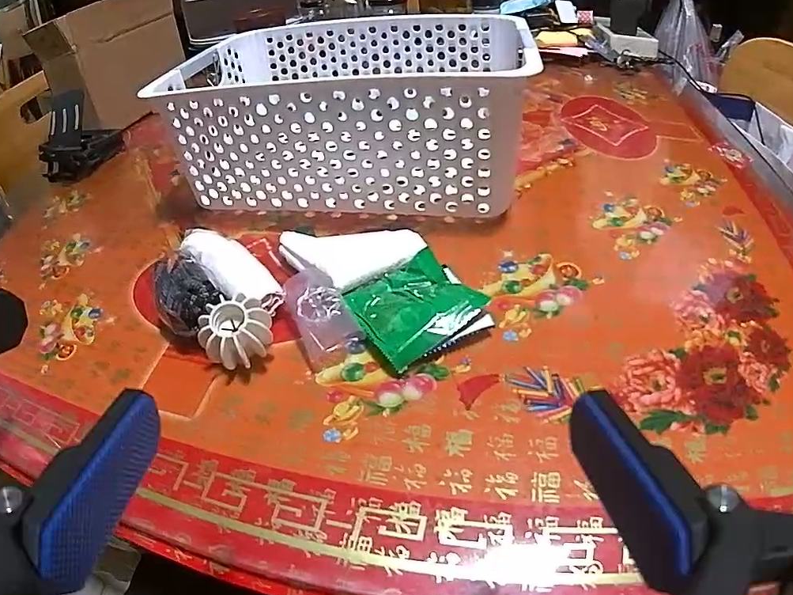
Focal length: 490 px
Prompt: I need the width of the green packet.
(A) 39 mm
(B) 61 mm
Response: B

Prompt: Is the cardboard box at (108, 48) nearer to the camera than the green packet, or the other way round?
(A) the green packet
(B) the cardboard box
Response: A

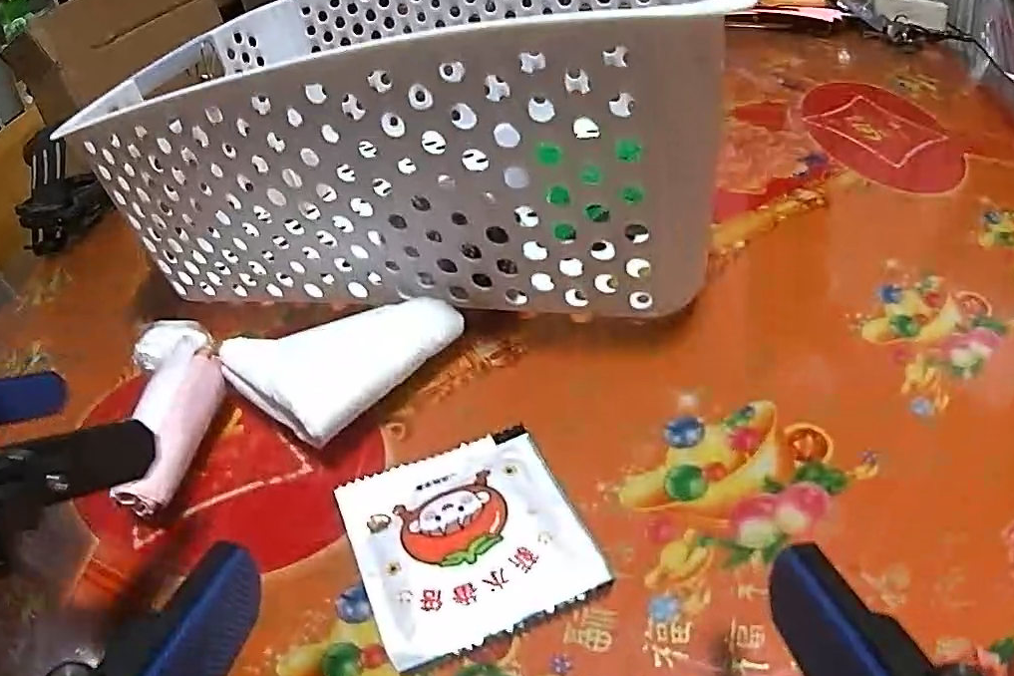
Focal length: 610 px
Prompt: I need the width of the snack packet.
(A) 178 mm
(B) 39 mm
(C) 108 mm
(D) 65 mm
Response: D

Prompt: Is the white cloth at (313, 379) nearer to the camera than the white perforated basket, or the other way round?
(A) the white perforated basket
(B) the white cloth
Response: A

